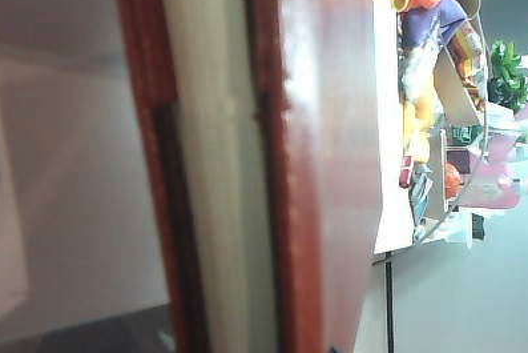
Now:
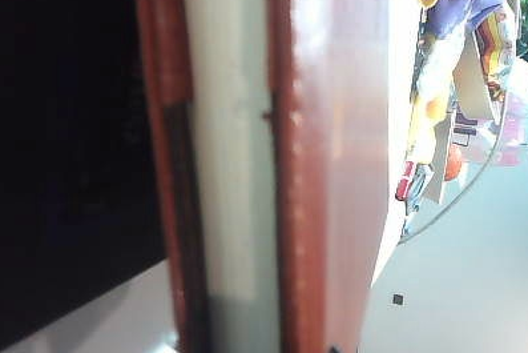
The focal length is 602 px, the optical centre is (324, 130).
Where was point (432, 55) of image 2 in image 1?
[412, 59]
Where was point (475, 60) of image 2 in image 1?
[451, 68]
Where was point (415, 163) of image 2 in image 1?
[413, 158]
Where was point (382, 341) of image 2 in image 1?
out of view
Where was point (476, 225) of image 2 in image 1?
[498, 331]
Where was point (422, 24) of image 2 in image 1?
[399, 35]
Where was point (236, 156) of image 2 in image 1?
moved
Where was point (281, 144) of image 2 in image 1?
moved
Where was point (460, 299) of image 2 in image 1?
out of view
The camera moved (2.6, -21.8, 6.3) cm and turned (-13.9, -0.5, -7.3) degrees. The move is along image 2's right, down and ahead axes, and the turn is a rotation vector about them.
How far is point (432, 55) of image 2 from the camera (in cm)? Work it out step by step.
Same point in image 1: (412, 59)
Lens distortion: small
Corrected for the turn = (412, 59) rotated by (13.9, 0.5, 7.3) degrees = (441, -83)
Shift in y = -83 - 55 = -138 px
Pixels from centre = -83 - 130 = -213 px
Depth = (focal length × move down - pixels from centre × move ahead) / shift = (602 × (-21.8) - (-213) × 6.3) / (-138) = (-13123.6 - (-1341.9)) / (-138) = -11781.7 / (-138) = 85.4 cm
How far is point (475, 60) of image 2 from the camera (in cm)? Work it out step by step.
Same point in image 1: (451, 68)
Lens distortion: small
Corrected for the turn = (451, 68) rotated by (13.9, 0.5, 7.3) degrees = (480, -68)
Shift in y = -68 - 60 = -128 px
Pixels from centre = -68 - 130 = -198 px
Depth = (focal length × move down - pixels from centre × move ahead) / shift = (602 × (-21.8) - (-198) × 6.3) / (-128) = (-13123.6 - (-1247.4)) / (-128) = -11876.2 / (-128) = 92.8 cm
